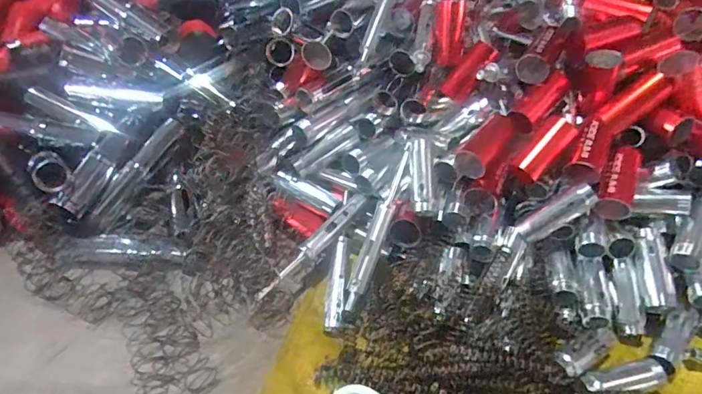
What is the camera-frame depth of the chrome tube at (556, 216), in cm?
42.7
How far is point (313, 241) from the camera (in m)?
0.44
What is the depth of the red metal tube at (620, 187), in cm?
43.5
